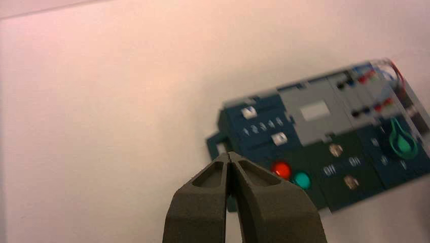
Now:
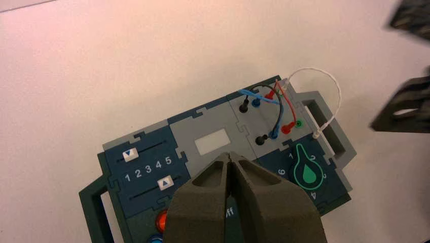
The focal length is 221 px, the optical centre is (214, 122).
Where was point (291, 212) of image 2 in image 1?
on the gripper
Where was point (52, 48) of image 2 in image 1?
[79, 49]
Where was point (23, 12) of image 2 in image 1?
[54, 16]
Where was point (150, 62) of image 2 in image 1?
[168, 66]
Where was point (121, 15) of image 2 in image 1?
[143, 21]
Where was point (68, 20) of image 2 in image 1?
[94, 24]
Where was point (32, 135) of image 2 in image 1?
[56, 130]
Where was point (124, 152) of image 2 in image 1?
moved
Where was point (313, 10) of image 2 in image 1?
[325, 24]
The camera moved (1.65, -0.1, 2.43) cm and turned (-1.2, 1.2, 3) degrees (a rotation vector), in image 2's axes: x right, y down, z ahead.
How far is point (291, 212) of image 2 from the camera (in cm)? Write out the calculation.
In image 1: it moves with the camera, so can't triangulate
Estimated depth ≈ 7.0 cm
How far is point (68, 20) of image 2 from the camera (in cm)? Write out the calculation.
In image 1: (94, 24)
Lens distortion: small
Corrected for the turn = (94, 24) rotated by (1.2, -1.2, -3) degrees = (82, 24)
Shift in x = 82 − 68 = 14 px
Pixels from centre = 82 − 214 = -132 px
Depth = (focal length × move right − pixels from centre × move ahead) ÷ shift = (221 × 1.65 − (-132) × 2.43) ÷ 14 = (364.65 − (-320.76)) ÷ 14 = 685.41 ÷ 14 = 49.0 cm
